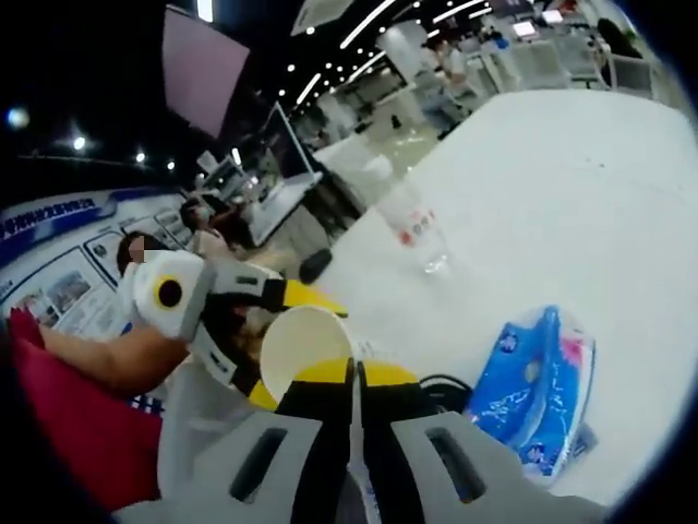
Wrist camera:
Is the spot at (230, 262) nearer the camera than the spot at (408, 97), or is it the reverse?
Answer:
the spot at (230, 262)
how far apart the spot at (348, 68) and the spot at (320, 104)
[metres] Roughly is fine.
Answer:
~1.07 meters
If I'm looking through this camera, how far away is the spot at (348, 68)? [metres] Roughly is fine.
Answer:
~3.76 meters
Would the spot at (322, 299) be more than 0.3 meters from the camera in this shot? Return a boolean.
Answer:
false
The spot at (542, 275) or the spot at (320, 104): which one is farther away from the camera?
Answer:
the spot at (320, 104)
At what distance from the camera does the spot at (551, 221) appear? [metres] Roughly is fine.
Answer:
~0.23 meters
